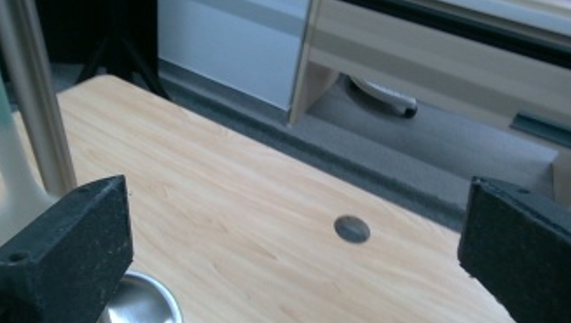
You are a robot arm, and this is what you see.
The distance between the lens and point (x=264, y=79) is 168 centimeters.
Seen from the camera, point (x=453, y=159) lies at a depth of 176 centimeters.
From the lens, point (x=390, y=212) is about 56 centimeters away.
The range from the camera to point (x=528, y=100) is 130 centimeters.
